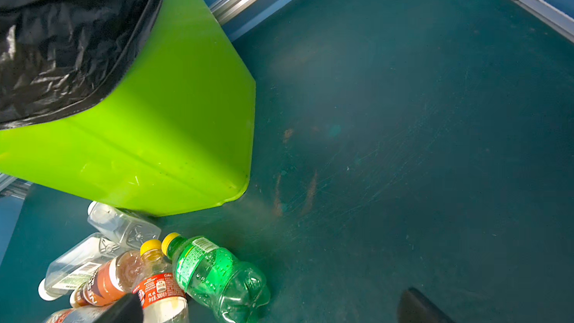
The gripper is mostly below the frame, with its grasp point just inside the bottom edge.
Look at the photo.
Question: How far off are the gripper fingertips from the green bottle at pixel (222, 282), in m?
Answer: 0.190 metres

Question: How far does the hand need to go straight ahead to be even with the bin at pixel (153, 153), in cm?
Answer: 17.8 centimetres

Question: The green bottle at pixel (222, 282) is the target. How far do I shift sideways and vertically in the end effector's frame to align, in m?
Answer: Left by 0.037 metres / down by 0.140 metres

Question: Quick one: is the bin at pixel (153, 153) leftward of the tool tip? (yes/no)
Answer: Yes

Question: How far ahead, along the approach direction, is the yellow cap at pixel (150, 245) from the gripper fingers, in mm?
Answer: 216 millimetres

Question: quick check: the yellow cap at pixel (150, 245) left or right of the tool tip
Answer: Left

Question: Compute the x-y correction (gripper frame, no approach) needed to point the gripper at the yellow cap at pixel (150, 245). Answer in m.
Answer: Left by 0.154 metres / down by 0.184 metres

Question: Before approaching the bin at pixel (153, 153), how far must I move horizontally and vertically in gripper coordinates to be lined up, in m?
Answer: Left by 0.107 metres / down by 0.029 metres

